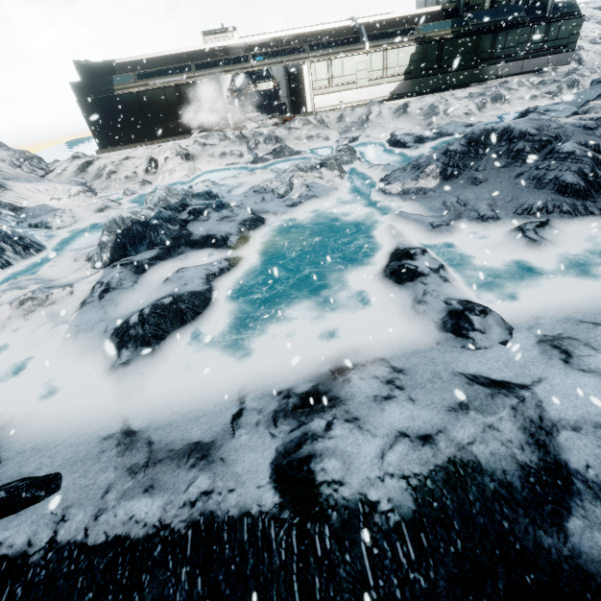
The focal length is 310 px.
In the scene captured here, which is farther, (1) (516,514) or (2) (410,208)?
(2) (410,208)

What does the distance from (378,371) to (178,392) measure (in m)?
2.96

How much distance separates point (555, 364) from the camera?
369 centimetres

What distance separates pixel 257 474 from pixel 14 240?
10.8m

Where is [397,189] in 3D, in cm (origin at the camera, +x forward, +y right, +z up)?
(945, 301, 343)

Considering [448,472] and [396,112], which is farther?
[396,112]

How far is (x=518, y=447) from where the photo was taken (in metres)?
2.92

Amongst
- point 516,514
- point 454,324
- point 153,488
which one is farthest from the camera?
point 454,324

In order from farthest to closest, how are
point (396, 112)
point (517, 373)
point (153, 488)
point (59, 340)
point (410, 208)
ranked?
point (396, 112) > point (410, 208) > point (59, 340) > point (517, 373) > point (153, 488)

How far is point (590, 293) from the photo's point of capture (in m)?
5.10

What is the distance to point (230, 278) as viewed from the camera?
23.0 ft

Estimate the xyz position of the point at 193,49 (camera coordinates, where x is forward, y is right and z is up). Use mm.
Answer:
(20171, -7061, 16584)

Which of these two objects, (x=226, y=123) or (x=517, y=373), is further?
(x=226, y=123)

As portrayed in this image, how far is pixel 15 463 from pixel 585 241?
33.7 ft

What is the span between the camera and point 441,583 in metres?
2.37

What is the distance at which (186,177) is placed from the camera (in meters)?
14.9

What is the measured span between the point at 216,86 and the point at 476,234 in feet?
61.9

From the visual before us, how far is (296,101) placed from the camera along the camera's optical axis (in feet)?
66.1

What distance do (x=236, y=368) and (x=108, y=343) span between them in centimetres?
255

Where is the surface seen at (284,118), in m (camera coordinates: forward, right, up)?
(19.75, -1.02, 11.75)

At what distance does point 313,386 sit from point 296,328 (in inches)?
60.1

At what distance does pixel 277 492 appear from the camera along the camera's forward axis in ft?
9.79

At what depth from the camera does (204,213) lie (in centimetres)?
912
